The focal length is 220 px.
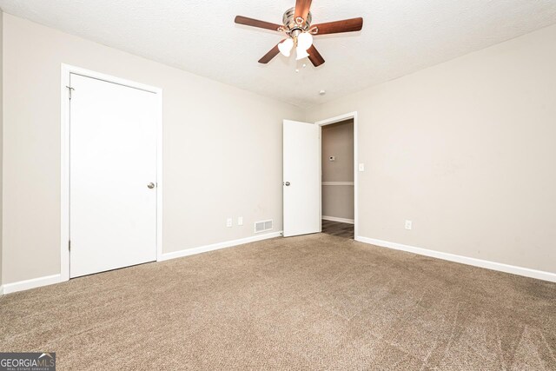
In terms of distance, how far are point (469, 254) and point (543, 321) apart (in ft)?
3.89

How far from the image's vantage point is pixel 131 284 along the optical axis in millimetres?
2082

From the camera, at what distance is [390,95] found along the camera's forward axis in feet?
10.7

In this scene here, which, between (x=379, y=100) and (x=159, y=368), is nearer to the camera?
(x=159, y=368)

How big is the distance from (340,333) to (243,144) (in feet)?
9.44

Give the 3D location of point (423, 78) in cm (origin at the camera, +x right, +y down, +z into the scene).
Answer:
(198, -146, 293)

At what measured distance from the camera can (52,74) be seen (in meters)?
2.14

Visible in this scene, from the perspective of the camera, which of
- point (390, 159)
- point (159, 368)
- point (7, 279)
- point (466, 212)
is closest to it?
point (159, 368)

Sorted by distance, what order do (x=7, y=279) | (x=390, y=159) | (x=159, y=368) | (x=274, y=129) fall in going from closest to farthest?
(x=159, y=368) < (x=7, y=279) < (x=390, y=159) < (x=274, y=129)

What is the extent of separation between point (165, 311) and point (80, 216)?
1526mm

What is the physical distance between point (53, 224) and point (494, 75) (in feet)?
16.1

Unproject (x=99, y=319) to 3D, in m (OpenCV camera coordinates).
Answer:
(-1.27, 0.95, 1.53)

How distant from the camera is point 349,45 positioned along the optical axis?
2.41 meters

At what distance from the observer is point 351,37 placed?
2.29 m

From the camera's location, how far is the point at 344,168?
539 centimetres

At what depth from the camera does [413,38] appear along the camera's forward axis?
7.50 feet

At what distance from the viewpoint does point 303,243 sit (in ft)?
11.4

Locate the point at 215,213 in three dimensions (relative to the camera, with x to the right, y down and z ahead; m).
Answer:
(-0.94, 0.42, 3.23)

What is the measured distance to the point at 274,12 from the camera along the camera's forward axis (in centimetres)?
195

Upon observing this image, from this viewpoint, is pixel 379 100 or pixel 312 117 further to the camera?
pixel 312 117

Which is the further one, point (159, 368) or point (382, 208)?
point (382, 208)

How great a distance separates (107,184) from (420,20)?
11.9 ft

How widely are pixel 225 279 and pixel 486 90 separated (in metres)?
3.56
